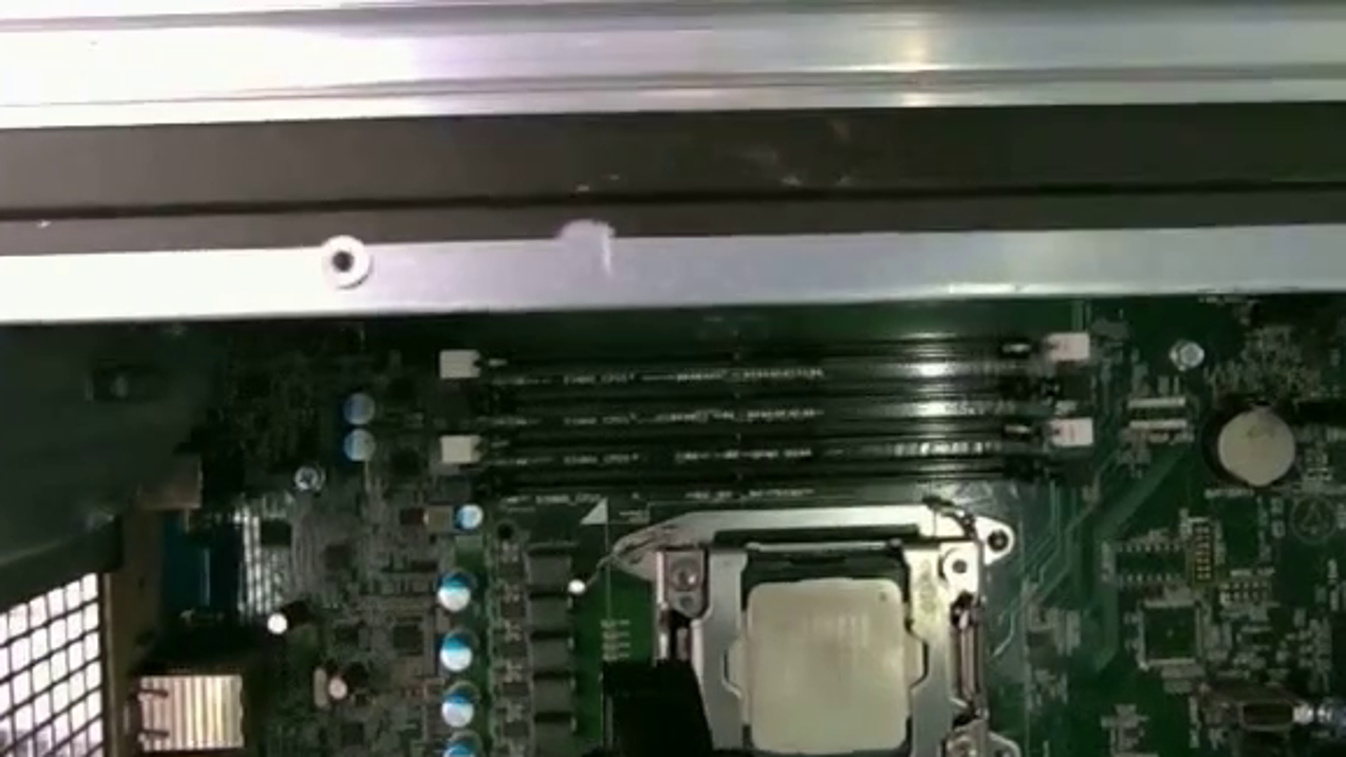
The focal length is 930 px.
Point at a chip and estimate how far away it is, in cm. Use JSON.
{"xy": [827, 664], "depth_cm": 22.8}
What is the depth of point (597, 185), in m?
0.09
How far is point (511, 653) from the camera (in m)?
0.23
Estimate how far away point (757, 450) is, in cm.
23.5
